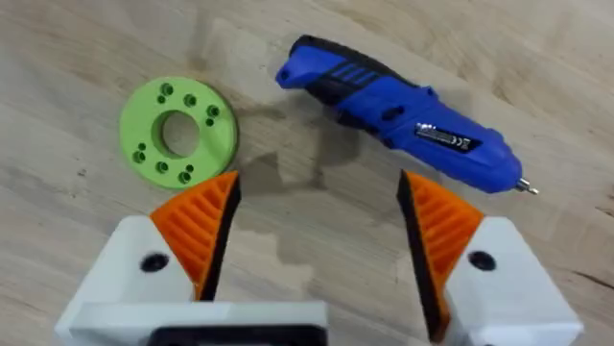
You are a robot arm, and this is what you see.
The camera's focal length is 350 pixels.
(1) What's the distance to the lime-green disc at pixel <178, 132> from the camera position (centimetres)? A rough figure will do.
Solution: 28 centimetres
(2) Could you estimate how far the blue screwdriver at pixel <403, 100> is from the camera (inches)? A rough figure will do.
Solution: 10 inches
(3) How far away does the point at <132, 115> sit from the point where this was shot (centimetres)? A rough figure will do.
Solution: 26 centimetres
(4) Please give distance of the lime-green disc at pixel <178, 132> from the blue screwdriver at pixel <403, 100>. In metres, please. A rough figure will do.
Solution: 0.17 metres
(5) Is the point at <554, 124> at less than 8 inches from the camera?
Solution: nope
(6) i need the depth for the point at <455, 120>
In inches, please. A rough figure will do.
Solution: 10 inches
